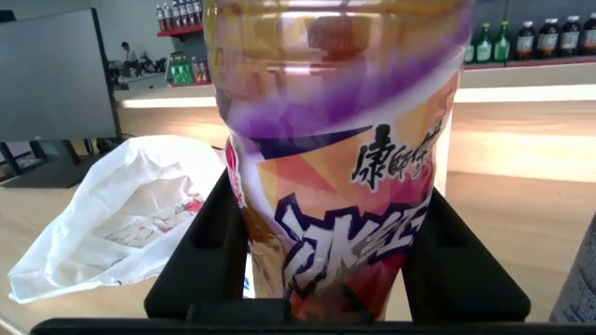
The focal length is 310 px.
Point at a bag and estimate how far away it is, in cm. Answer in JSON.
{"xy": [106, 245], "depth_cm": 50.7}
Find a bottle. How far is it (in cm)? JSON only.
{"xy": [526, 33], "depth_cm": 149.0}
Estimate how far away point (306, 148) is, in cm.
6.5
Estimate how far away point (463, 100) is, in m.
0.42
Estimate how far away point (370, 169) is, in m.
0.07
